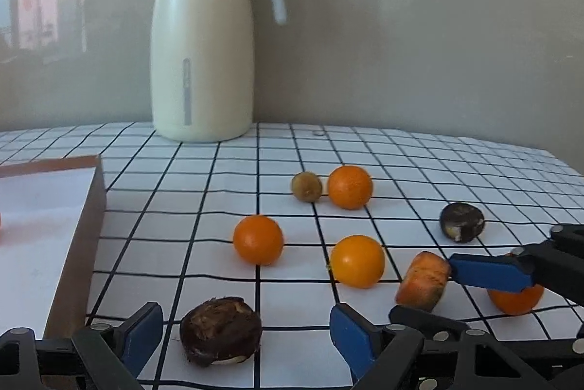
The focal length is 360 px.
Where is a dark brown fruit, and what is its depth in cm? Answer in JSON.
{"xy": [220, 332], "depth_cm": 16.2}
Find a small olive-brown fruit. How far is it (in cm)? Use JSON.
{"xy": [307, 186], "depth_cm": 30.4}
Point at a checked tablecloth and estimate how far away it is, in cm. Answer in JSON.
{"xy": [443, 158], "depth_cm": 43.2}
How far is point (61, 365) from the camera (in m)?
0.08
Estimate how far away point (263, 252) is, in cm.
22.8
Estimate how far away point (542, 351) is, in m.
0.09
